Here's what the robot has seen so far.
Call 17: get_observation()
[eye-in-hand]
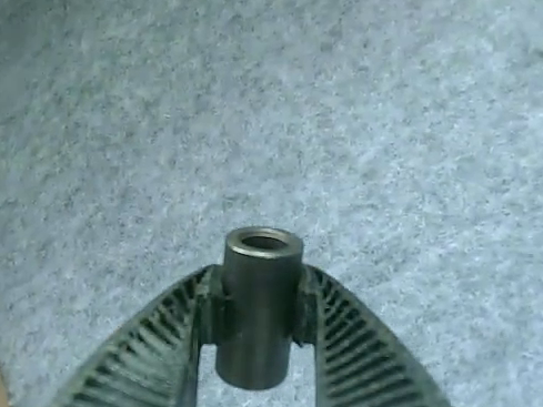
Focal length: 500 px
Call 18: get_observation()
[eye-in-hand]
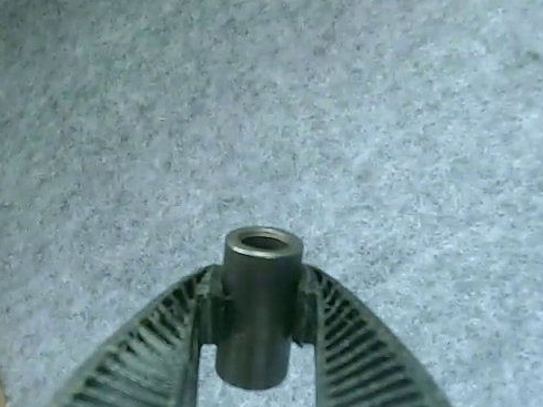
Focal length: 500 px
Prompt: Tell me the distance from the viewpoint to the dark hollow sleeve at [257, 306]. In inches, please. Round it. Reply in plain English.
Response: About 5 inches from the camera.

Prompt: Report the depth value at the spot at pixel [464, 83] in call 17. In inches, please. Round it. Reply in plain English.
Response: The depth is 8 inches.

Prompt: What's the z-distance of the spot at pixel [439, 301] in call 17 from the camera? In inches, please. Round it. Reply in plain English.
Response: Depth: 7 inches.

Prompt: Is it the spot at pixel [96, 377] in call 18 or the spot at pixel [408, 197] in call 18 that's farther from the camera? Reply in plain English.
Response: The spot at pixel [408, 197] in call 18 sits farther back.

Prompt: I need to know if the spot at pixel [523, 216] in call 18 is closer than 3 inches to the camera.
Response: Nope

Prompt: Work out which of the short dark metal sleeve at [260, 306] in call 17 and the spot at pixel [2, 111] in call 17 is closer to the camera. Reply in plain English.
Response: The short dark metal sleeve at [260, 306] in call 17.

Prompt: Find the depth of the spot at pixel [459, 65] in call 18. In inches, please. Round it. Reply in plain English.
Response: Roughly 8 inches.

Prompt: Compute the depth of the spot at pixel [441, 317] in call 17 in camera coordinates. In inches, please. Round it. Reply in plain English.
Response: Looks like 7 inches.

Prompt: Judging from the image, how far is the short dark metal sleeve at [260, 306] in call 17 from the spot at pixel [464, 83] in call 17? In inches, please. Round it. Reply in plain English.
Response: approx 5 inches

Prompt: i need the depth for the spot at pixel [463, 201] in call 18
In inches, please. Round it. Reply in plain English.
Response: The depth is 7 inches.

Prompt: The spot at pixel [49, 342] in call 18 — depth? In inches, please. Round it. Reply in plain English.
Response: It's about 9 inches away.

